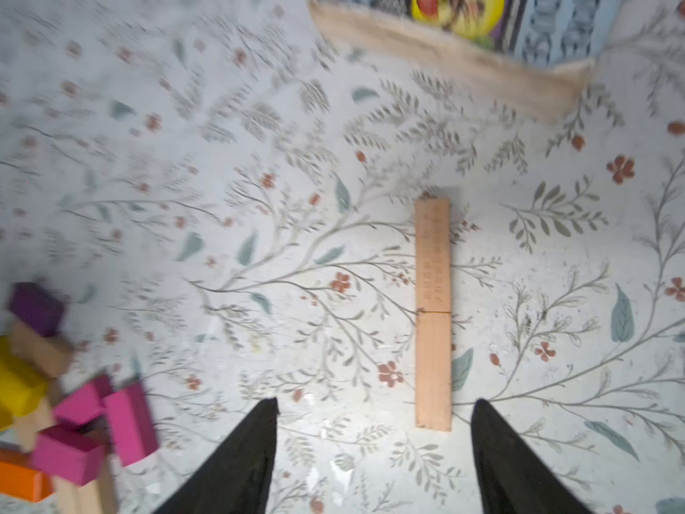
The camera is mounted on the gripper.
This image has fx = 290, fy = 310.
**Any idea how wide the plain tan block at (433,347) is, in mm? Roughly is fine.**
Probably around 24 millimeters.

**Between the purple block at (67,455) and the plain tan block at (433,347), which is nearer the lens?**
The plain tan block.

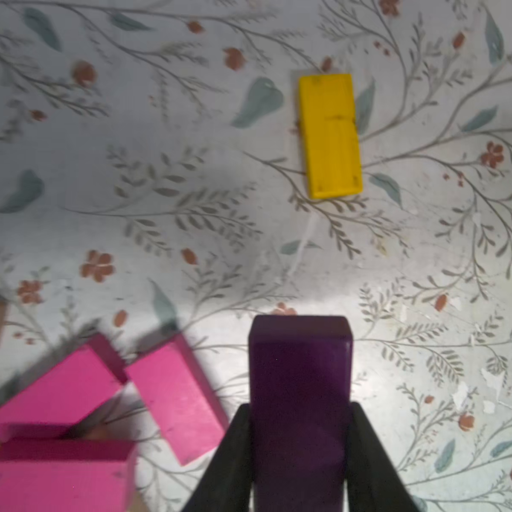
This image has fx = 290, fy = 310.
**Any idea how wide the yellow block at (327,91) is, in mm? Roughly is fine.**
Probably around 29 millimeters.

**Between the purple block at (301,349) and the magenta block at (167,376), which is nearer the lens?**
The purple block.

